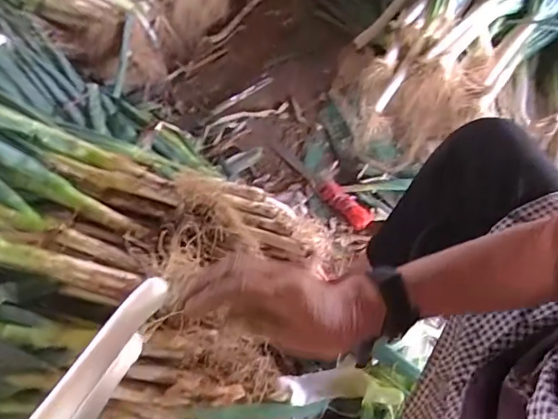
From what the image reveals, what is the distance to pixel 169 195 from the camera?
2.550ft

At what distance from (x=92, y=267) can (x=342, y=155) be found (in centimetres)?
72.8

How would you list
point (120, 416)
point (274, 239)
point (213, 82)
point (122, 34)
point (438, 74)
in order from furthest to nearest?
point (213, 82)
point (122, 34)
point (438, 74)
point (274, 239)
point (120, 416)

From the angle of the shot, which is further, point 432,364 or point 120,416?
point 120,416

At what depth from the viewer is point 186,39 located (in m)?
1.47

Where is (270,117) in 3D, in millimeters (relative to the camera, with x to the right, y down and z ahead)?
(-21, -260, 1301)

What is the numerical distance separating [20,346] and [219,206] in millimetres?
349

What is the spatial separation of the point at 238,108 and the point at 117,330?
1.02 metres

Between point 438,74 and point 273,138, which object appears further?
point 273,138

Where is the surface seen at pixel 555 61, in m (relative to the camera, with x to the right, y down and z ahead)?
(0.817, -0.436, 1.297)

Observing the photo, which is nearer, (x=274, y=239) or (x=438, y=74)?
(x=274, y=239)

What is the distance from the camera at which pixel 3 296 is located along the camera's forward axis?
2.103 feet

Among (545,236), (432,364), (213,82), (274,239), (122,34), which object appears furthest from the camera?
(213,82)

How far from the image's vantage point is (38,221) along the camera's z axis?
707 mm

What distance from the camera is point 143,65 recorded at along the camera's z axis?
4.131 feet

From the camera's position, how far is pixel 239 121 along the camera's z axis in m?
1.27

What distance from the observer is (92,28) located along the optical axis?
1.17 metres

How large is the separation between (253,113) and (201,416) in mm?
849

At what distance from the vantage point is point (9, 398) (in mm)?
660

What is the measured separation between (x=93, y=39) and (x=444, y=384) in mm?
1132

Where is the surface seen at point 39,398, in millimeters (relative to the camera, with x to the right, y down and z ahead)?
(-354, 281, 678)

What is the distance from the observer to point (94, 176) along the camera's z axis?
0.76 m

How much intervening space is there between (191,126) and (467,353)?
99.8cm
